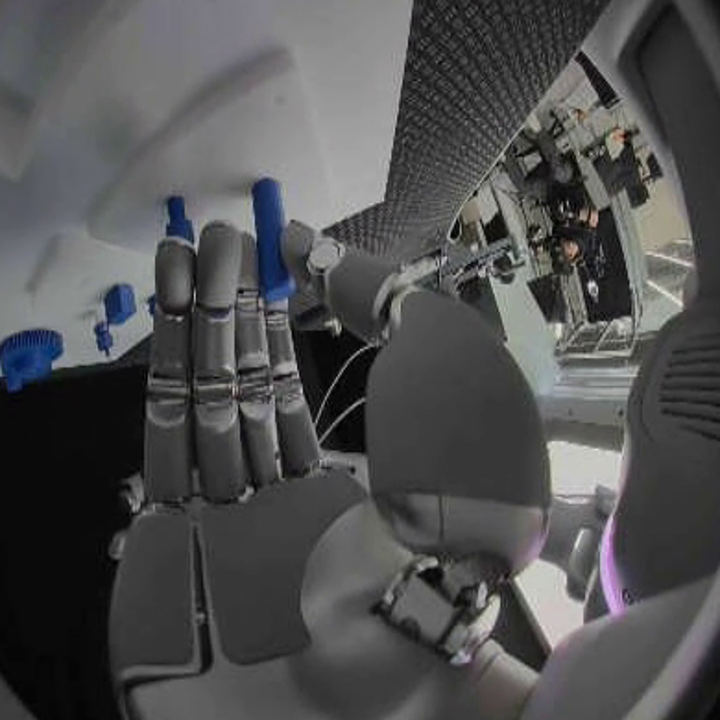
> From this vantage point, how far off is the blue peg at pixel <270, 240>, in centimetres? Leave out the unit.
10.7
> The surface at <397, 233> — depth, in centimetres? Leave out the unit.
34.9
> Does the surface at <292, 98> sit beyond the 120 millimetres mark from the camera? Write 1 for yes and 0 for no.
0
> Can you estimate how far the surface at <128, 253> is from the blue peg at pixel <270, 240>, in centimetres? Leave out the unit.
8.8
